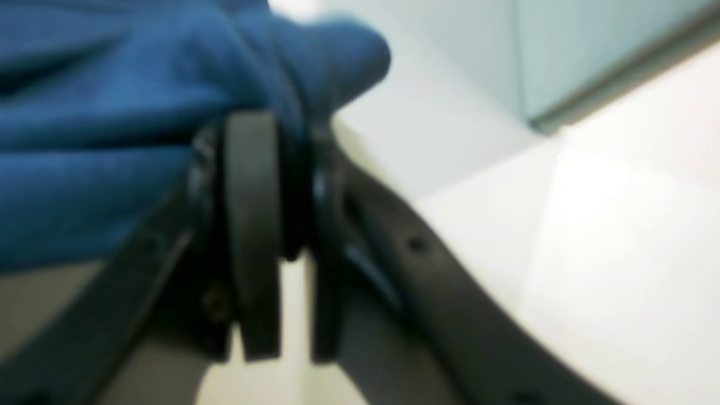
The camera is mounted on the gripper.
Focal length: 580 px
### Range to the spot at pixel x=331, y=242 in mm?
90mm

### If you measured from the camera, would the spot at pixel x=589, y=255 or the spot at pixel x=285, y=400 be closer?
the spot at pixel x=285, y=400

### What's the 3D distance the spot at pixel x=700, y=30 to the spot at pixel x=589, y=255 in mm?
136mm

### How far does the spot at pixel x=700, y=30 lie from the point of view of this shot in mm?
249mm

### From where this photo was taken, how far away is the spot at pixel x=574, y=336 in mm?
324mm

